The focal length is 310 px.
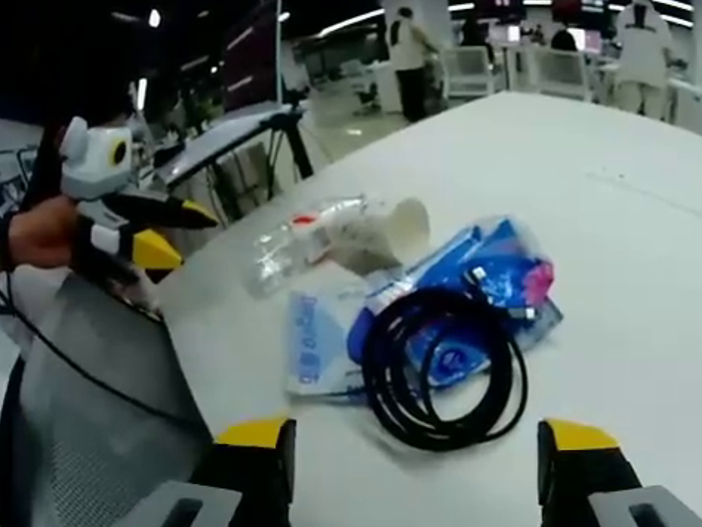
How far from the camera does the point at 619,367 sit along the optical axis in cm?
15.8

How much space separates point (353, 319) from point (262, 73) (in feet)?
1.677

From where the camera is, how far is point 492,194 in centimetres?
38.2

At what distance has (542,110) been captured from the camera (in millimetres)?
656

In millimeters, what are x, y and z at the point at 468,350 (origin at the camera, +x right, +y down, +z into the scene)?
(83, 62, 207)

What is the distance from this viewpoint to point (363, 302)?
0.285 m

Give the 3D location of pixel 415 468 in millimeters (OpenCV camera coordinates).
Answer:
(36, 131, 166)

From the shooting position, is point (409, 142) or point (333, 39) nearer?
point (409, 142)

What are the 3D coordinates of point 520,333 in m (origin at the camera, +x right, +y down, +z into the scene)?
(0.124, 0.053, 0.204)

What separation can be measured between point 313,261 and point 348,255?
0.043 m

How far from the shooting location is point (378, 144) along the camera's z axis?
0.660m

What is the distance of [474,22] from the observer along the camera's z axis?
2.263 meters

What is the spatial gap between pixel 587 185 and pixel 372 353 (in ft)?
1.282

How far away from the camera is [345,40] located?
3.742 metres

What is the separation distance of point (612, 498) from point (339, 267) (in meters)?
0.325

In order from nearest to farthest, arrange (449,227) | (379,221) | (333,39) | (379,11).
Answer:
(379,221)
(449,227)
(379,11)
(333,39)

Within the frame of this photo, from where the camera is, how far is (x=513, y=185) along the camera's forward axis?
389mm

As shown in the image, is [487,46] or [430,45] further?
[430,45]

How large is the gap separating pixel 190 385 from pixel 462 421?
26.3 centimetres

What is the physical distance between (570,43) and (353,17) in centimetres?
334.4

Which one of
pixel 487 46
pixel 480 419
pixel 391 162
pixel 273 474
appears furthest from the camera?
pixel 487 46

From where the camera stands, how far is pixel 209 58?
134.98 inches
